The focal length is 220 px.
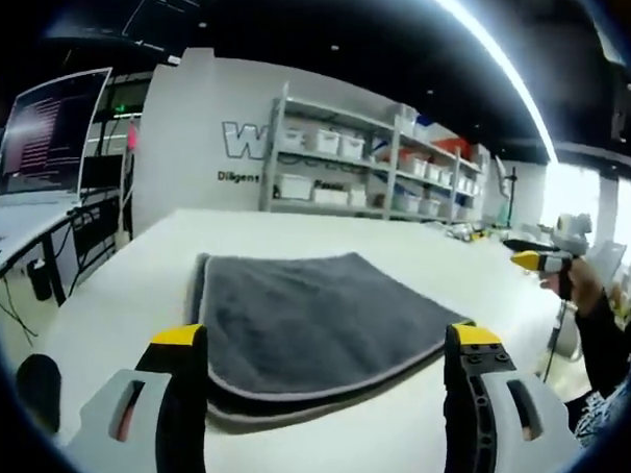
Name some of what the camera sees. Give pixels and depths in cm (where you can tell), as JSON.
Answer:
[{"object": "monitor", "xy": [49, 133]}, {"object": "dark grey folded towel", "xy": [320, 316], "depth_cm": 27.8}, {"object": "white table", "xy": [299, 232]}]

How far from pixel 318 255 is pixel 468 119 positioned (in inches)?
172.41

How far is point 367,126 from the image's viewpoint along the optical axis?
8.547 feet

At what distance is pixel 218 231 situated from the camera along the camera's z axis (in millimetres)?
649

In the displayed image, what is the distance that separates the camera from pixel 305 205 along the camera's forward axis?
2457mm

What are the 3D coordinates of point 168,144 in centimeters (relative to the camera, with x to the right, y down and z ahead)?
(-177.9, -108.7, 204.7)

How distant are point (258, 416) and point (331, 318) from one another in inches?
6.67

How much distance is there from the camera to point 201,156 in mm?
2300

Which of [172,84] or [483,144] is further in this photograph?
[483,144]

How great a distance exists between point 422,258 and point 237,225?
2.087 feet

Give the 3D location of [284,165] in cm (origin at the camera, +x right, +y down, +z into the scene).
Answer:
(-40.4, -92.4, 275.3)

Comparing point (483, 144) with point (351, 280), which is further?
point (483, 144)

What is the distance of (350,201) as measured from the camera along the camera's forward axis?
286.1cm

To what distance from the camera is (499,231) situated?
126.3 centimetres

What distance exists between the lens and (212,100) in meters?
2.14

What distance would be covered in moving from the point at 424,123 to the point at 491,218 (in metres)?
2.98

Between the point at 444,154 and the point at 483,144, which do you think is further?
the point at 483,144

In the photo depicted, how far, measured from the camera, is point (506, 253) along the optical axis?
0.86 metres
